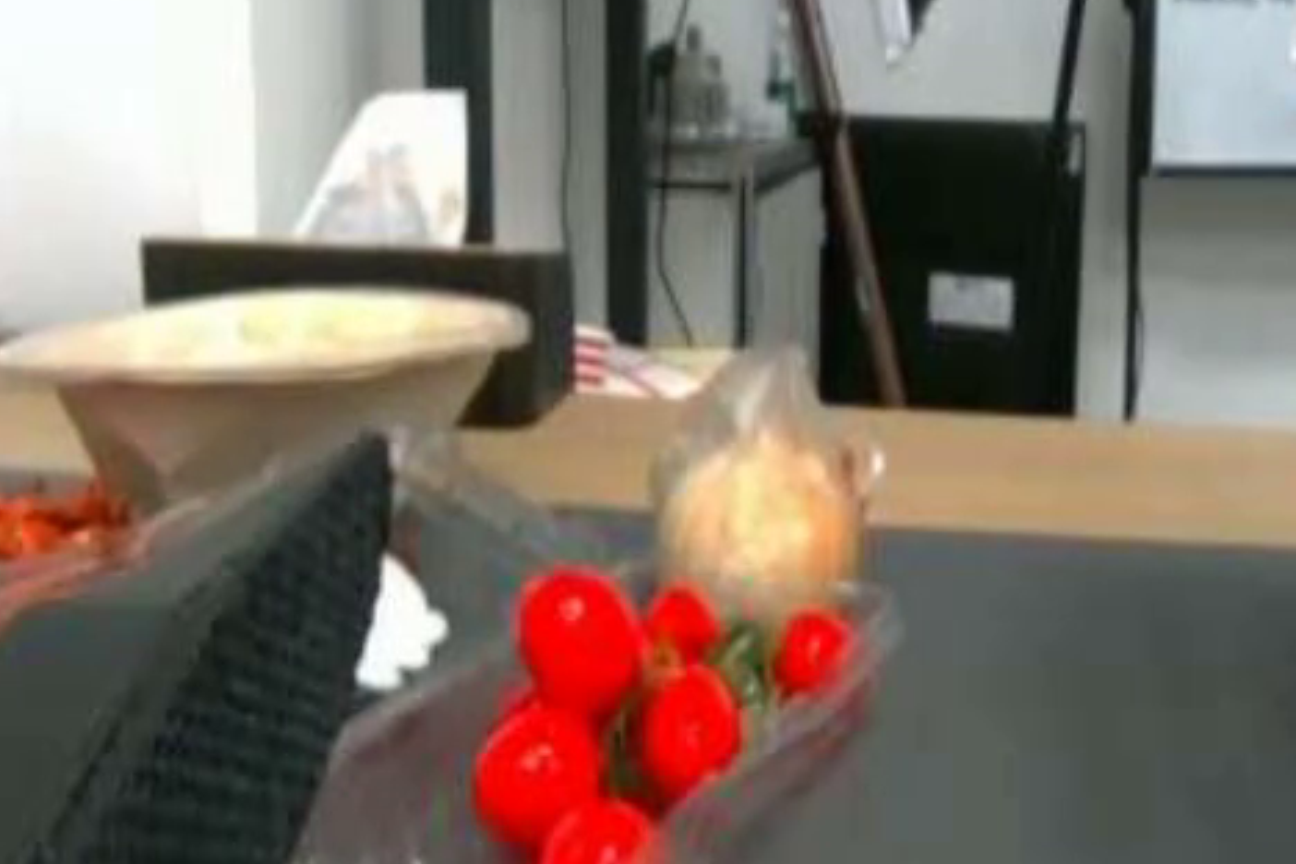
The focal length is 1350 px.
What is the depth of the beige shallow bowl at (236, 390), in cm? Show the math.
Real size ≈ 18.4 cm
Endpoints: (77, 423), (530, 330)
Size in pixels = √((530 - 77)² + (423 - 330)²) = 462 px
Depth = focal length × real size / size in pixels = 1350 × 18.4 / 462 = 53.8 cm
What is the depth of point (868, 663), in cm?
43.5
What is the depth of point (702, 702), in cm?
37.5
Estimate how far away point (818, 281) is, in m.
2.77
